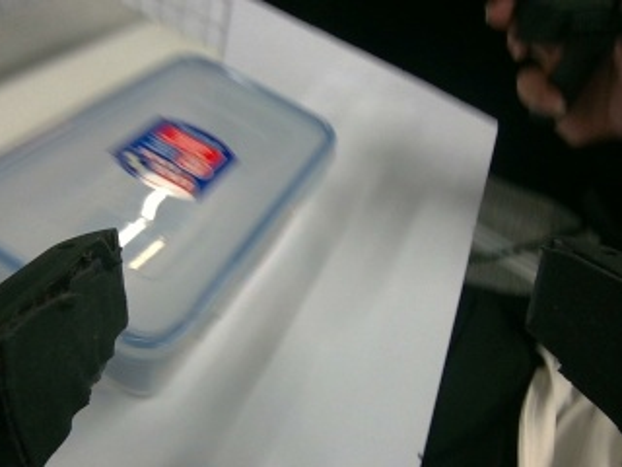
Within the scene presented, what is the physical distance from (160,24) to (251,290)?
0.303 metres

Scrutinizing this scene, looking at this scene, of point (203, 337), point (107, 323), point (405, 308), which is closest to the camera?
point (107, 323)

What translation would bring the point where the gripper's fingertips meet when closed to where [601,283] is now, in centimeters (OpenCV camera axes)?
(4.7, 0.1, -3.8)

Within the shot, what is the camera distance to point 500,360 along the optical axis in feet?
1.124

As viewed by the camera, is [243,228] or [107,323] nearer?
[107,323]

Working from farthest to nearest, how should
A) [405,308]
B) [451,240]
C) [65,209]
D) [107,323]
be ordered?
[451,240] > [405,308] > [65,209] > [107,323]

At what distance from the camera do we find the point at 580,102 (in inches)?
12.07

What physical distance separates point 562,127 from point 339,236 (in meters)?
0.185

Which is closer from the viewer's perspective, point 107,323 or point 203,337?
point 107,323

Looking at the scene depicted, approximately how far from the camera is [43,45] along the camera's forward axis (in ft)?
1.083

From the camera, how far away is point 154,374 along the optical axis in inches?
8.30

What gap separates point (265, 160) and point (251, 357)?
110mm

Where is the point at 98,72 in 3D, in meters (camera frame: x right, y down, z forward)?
(-0.171, -0.129, 0.328)

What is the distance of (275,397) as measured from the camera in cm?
22.3

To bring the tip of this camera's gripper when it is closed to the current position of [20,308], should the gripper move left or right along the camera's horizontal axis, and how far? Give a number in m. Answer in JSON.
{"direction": "left", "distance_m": 0.046}

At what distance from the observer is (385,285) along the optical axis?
0.967ft

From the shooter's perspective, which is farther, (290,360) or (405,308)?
(405,308)

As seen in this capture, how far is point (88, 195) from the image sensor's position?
18.4cm

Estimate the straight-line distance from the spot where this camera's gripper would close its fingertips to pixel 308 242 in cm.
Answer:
18.5

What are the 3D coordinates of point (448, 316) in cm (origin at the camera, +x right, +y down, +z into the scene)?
(9.3, 5.7, 29.3)

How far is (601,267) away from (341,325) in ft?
0.642

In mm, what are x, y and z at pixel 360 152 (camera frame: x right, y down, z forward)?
(44, -73, 384)

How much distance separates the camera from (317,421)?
0.222 m

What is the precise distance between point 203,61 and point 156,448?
23.5cm

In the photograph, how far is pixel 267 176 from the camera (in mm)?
229

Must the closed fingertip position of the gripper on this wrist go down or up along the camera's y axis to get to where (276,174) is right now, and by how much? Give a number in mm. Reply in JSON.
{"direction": "up", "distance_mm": 40}

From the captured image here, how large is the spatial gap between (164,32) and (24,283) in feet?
1.314
